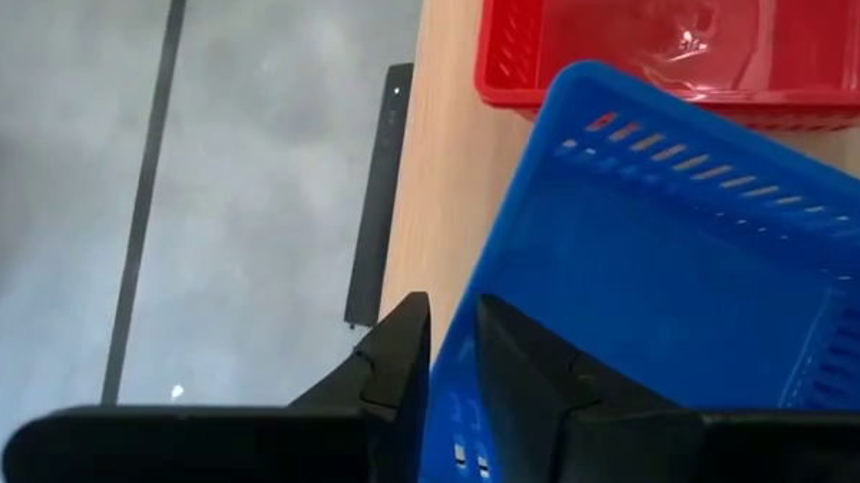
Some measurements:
fingertip-to-red basket at pixel (750, 42) lateral offset ... Right 136 millimeters.
forward gap from fingertips along the tool axis to the red basket at pixel (750, 42) ... 123 millimeters.
